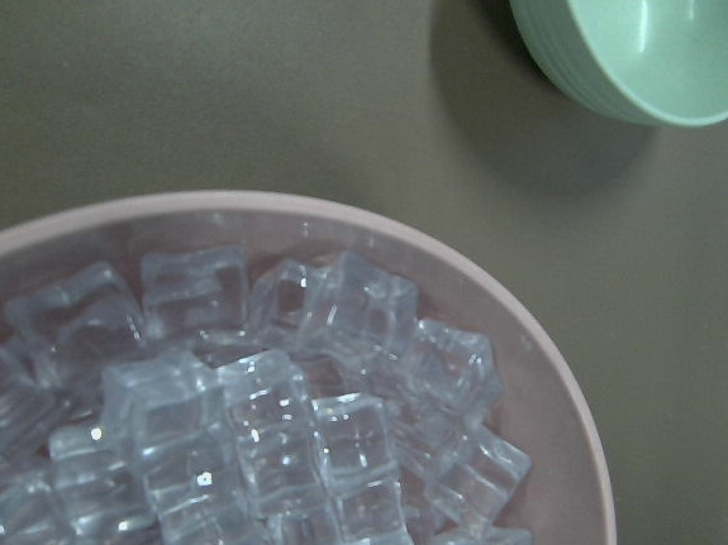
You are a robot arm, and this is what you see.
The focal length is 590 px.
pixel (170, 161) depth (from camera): 0.20 m
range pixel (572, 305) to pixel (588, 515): 0.13 m
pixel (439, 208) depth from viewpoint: 0.24 m
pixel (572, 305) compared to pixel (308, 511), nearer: Pixel (308, 511)
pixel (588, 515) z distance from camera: 0.16 m
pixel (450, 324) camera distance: 0.16 m
